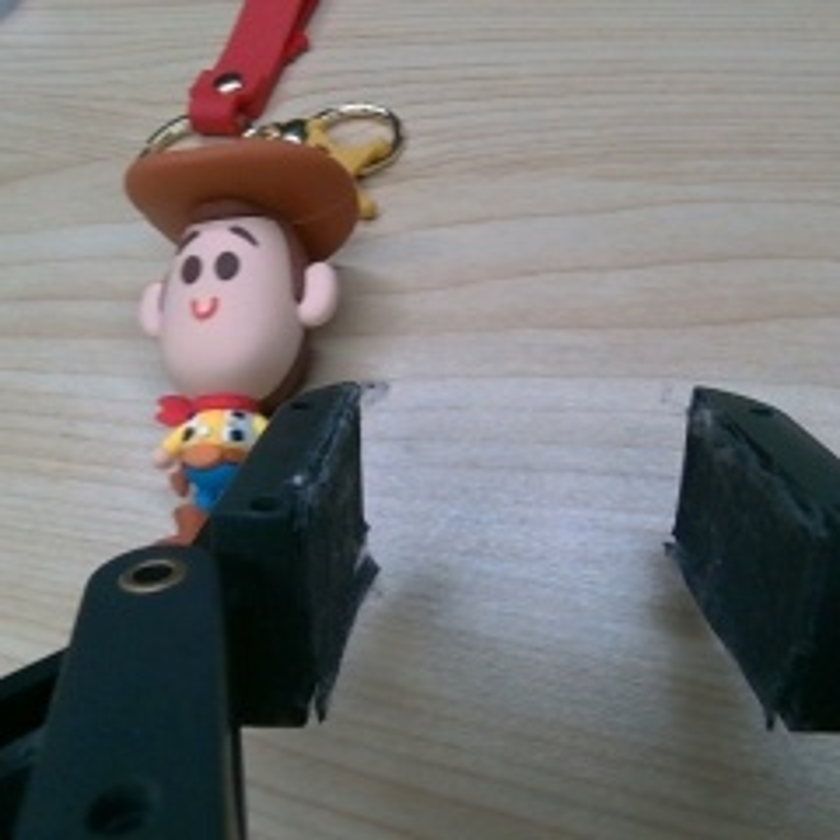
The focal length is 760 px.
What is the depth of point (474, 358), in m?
0.141
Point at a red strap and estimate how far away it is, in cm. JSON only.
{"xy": [267, 40], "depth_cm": 19.2}
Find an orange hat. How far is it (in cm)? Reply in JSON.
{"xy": [278, 176], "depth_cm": 13.0}
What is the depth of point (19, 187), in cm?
18.1
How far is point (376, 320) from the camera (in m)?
0.148
